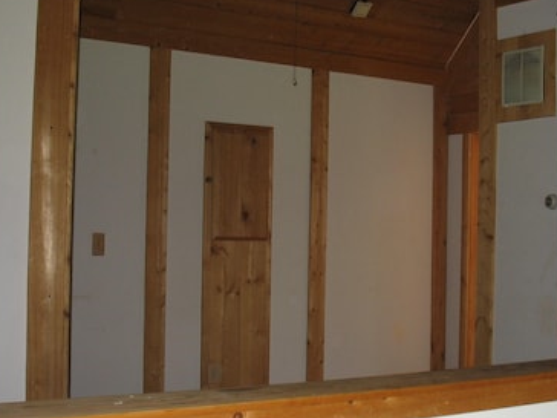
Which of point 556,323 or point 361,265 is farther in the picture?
point 361,265

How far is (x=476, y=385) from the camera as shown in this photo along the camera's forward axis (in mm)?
1931

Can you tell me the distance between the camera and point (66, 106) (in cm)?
317

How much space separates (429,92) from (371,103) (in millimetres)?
591

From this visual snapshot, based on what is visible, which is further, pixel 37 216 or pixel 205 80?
pixel 205 80

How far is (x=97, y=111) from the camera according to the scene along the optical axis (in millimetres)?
5008

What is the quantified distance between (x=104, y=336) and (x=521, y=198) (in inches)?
101

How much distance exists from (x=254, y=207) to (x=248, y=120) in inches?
23.0

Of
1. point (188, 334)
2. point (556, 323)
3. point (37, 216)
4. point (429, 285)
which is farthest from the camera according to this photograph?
point (429, 285)

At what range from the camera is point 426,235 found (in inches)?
251

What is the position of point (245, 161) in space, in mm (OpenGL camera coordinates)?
(-218, 316, -5535)

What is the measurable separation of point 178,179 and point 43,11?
219 cm

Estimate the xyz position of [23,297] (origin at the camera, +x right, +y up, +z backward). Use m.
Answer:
(-0.95, -0.33, -3.12)

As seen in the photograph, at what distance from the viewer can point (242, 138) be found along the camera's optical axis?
5.53 metres

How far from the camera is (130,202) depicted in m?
5.12

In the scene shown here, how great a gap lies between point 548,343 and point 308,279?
6.28ft

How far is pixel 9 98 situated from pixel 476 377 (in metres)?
2.04

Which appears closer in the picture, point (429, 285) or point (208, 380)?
point (208, 380)

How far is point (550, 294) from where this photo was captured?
4359mm

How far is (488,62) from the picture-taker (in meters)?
4.74

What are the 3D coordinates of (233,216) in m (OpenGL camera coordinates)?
(-0.30, -0.05, -5.47)

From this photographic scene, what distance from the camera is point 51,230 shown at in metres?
3.14

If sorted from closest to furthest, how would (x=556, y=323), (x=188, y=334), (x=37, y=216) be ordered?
1. (x=37, y=216)
2. (x=556, y=323)
3. (x=188, y=334)
